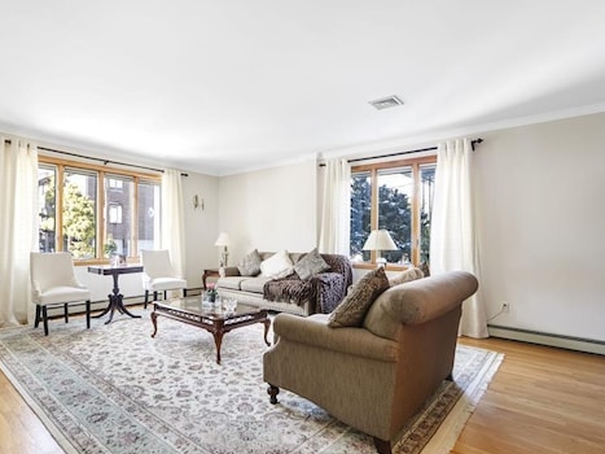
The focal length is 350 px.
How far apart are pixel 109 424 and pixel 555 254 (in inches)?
178

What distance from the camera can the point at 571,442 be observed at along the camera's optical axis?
219 cm

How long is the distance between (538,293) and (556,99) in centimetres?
203

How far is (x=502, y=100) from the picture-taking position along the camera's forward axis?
12.4 ft

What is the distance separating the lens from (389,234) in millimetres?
4866

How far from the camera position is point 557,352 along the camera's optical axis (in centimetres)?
397

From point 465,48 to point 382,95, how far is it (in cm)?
90

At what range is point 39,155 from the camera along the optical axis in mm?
4438

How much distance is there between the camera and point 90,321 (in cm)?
415

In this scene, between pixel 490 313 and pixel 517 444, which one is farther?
pixel 490 313

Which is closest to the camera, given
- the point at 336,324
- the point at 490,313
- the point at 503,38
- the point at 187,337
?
the point at 336,324

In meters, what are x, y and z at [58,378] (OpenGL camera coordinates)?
(-1.94, -1.20, -2.55)

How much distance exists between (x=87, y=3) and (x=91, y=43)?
1.49 ft

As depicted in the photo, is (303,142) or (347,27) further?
(303,142)

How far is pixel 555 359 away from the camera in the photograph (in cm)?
370

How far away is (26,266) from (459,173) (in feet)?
18.4

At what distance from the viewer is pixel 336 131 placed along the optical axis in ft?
15.4

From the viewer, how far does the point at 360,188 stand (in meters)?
5.61

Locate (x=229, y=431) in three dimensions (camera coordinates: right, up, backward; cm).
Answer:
(-43, -119, -200)

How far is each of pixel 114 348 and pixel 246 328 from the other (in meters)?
1.54

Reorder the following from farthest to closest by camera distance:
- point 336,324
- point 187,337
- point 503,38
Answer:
1. point 187,337
2. point 503,38
3. point 336,324

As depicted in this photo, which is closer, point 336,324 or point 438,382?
point 336,324

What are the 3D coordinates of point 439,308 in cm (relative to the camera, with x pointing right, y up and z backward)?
(74, -45, -204)
